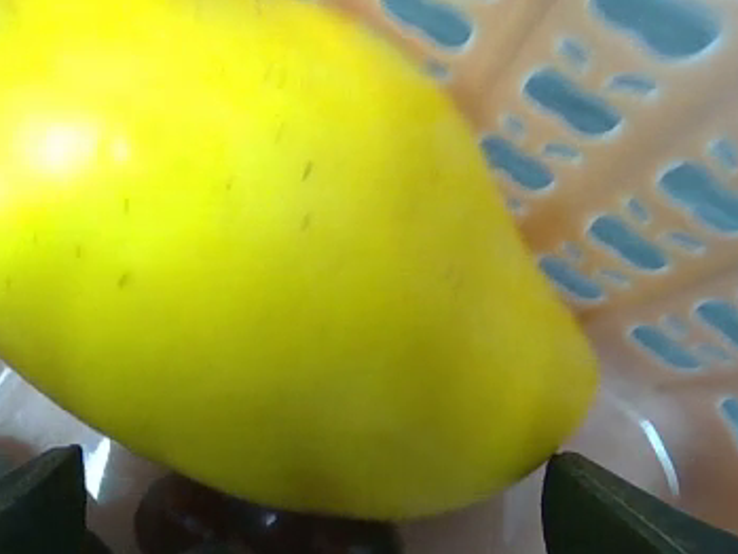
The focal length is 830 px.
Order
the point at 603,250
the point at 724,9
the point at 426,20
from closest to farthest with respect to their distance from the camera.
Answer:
the point at 724,9 → the point at 426,20 → the point at 603,250

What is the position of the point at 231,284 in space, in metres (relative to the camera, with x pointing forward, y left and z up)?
(0.092, 0.015, -0.001)

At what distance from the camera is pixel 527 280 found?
0.121 metres

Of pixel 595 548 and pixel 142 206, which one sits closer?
pixel 142 206

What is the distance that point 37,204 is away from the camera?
0.085 metres

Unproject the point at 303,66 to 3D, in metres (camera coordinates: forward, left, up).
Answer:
(0.094, 0.007, 0.023)

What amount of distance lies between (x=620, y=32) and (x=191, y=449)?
0.232 ft

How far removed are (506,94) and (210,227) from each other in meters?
0.045

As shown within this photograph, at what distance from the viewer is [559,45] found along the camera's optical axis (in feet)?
0.320

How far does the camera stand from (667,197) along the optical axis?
4.45 inches

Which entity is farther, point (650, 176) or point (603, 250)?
point (603, 250)

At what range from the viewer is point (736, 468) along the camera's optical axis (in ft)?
0.510

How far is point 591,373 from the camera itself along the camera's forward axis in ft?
0.458

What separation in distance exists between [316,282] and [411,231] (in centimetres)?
1.3

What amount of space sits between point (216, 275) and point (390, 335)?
23 mm

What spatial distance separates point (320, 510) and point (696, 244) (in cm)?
6.6

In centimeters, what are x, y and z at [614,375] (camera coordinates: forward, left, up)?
(16.9, -4.9, -2.0)

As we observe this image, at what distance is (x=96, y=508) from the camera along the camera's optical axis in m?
0.161

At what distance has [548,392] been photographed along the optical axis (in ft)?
0.414

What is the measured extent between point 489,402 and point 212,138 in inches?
2.14

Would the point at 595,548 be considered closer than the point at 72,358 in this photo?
No

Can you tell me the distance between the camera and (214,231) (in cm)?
8.9

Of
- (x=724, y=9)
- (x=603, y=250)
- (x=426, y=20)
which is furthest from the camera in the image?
(x=603, y=250)
